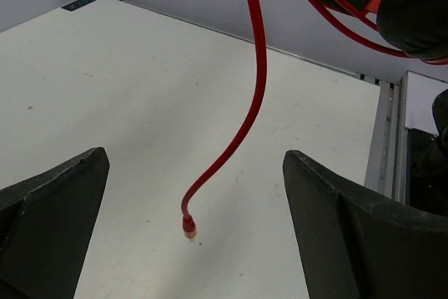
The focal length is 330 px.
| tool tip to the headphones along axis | 1.9 centimeters |
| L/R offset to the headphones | right by 8.1 centimeters |
